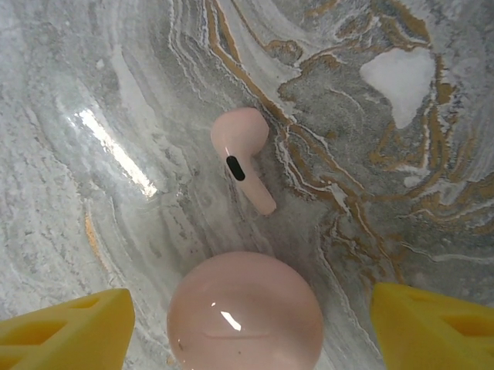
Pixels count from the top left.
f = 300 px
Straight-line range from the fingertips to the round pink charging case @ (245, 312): 1 cm.
